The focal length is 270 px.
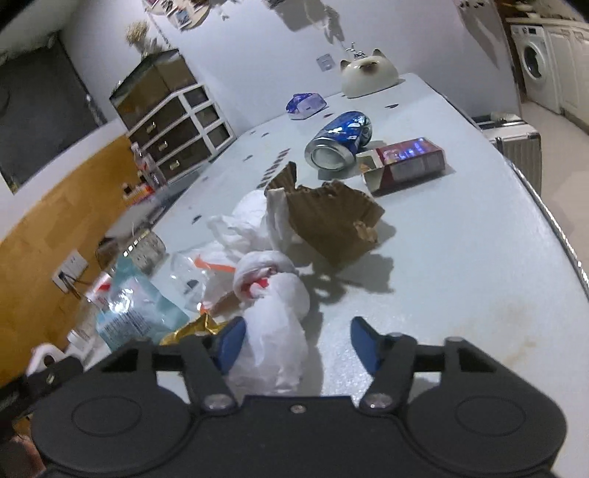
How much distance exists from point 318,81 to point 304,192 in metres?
0.878

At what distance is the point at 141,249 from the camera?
378mm

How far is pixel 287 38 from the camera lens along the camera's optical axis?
734 mm

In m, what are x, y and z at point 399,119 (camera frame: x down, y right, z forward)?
(-0.237, 0.171, 0.414)

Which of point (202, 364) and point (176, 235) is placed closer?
point (202, 364)

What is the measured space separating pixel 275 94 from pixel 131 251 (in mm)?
824

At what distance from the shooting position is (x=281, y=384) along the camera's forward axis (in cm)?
11.9

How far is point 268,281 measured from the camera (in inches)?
6.30

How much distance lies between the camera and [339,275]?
0.695 feet

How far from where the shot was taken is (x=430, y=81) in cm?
72.3

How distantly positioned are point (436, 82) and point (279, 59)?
0.556 m

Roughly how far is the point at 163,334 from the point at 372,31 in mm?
992

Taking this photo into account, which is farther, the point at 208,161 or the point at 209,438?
the point at 208,161

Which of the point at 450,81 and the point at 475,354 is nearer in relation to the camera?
the point at 475,354

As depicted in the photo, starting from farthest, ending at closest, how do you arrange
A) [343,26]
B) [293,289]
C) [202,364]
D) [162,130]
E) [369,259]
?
[162,130], [343,26], [369,259], [293,289], [202,364]

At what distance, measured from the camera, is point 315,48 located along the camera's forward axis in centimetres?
74.8

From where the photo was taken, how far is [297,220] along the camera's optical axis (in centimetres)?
18.9

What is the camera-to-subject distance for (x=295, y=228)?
19.1cm

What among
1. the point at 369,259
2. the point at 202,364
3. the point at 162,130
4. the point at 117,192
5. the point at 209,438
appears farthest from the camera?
the point at 117,192

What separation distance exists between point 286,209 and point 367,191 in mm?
135

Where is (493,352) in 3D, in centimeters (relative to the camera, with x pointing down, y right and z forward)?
(5.2, 10.2, 11.3)

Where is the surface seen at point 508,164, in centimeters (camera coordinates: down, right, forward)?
(-9.2, 21.0, 20.7)

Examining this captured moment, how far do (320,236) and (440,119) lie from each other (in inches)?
12.75
